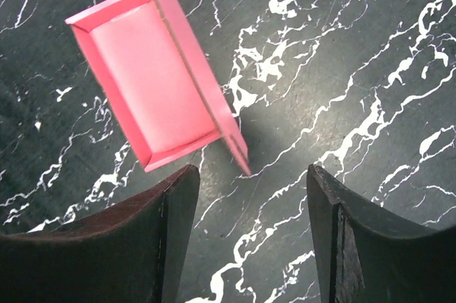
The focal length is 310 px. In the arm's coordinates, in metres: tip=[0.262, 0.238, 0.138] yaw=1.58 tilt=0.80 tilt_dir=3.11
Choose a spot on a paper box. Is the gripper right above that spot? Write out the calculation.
Paper box: pixel (152, 79)
Going straight down, the gripper lands at: (250, 145)
Error right in the picture ~ -0.081 m
Error up in the picture ~ 0.058 m
Picture right, in the arm's axes = (cos(yaw), sin(yaw)) = (cos(1.58), sin(1.58)) = (-0.009, 1.000)
Picture up, in the arm's axes = (-sin(yaw), cos(yaw)) = (-1.000, -0.009)
Move = error right * picture right + error up * picture up = -0.081 * (-0.009, 1.000) + 0.058 * (-1.000, -0.009) = (-0.057, -0.082) m
Target = tip + move = (0.262, 0.238) + (-0.057, -0.082) = (0.205, 0.156) m
Length of the move = sqrt((-0.057)**2 + (-0.082)**2) = 0.100 m
Lined up (within 0.02 m)? 0.100 >= 0.02, so no
